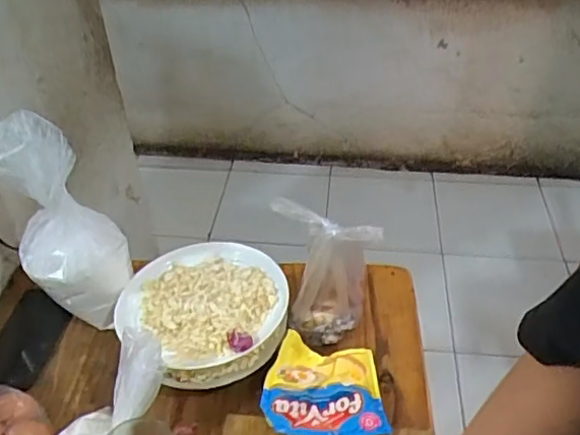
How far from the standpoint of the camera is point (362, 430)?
59.8cm

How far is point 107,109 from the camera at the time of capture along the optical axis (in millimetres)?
1156

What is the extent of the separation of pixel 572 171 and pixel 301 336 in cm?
177.6

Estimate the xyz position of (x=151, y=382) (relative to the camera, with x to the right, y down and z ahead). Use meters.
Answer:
(-0.140, 0.167, 0.587)

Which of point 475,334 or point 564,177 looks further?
point 564,177

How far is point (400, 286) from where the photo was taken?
0.82 metres

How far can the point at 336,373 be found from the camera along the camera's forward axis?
66.3 cm

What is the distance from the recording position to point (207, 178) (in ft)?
7.23

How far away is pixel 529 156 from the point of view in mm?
2133

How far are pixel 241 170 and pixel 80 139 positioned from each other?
1.14 meters

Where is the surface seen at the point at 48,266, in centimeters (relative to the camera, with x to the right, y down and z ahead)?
(-28.6, 5.8, 68.8)

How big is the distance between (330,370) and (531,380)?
1.070ft

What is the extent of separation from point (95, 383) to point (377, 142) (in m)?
1.69

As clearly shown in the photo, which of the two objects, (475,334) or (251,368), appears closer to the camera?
(251,368)

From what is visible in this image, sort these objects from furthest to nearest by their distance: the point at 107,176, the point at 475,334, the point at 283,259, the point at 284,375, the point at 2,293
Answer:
the point at 283,259 > the point at 475,334 > the point at 107,176 > the point at 2,293 > the point at 284,375

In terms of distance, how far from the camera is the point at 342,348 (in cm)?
70.7

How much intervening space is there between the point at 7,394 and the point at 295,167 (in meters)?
1.68

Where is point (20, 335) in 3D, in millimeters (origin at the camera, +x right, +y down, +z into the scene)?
(-447, 197, 966)

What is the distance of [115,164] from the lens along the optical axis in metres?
1.22

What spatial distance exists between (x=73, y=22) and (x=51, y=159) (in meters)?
0.48

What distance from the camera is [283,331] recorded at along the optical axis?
27.91 inches

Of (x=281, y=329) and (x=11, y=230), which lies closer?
(x=281, y=329)

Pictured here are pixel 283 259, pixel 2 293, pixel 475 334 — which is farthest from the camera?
pixel 283 259
